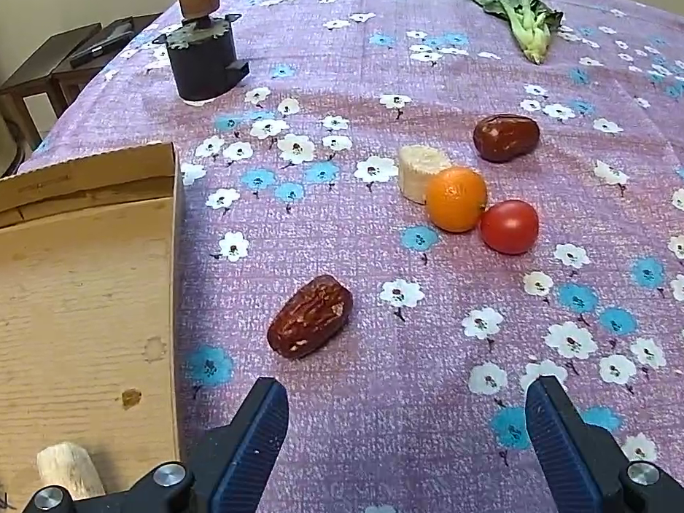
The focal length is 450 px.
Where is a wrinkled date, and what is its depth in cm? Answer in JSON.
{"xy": [310, 317], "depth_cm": 19.6}
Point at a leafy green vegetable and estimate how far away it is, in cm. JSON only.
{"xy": [527, 18], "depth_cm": 41.1}
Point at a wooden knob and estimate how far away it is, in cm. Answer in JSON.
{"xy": [198, 1], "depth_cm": 28.1}
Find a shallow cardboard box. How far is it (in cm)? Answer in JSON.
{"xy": [64, 293], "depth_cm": 20.3}
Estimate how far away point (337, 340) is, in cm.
21.2
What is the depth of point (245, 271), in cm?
23.3
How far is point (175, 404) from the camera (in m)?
0.150
